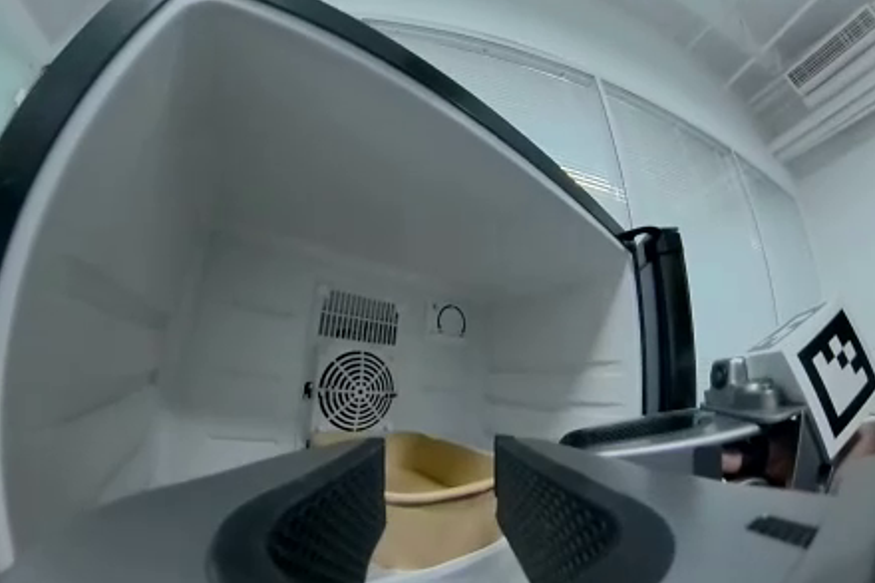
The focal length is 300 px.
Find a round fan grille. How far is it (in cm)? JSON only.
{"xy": [356, 385], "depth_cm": 28.5}
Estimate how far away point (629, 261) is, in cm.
27.5
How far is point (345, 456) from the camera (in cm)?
7.8
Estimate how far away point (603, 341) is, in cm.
27.8
